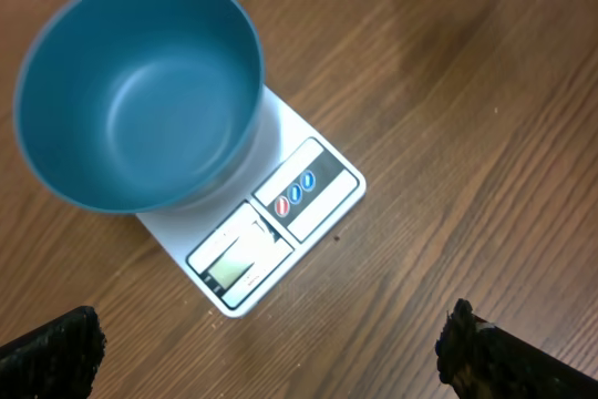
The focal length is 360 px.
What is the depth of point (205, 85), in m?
0.291
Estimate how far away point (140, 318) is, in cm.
29.6
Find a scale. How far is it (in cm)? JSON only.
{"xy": [238, 236], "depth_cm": 28.1}
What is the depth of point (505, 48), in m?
0.306
